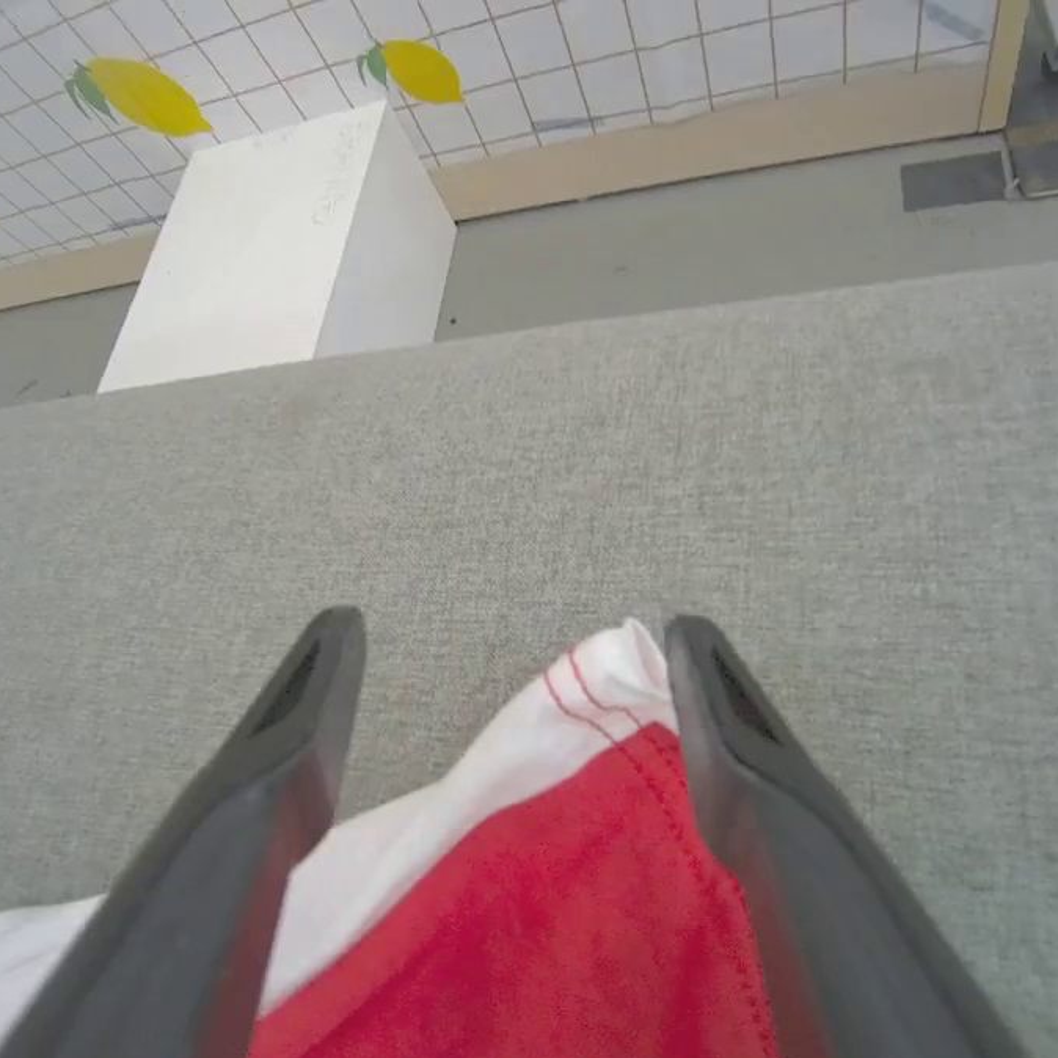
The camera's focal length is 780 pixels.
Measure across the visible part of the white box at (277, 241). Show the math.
Real span ≈ 27.9 cm
Endpoints: (149, 261), (449, 216)
Span in the image = sqrt((449 - 149)^2 + (261 - 216)^2) = 303 px
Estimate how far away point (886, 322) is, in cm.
18.6
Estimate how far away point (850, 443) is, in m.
0.170
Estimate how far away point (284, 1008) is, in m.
0.140
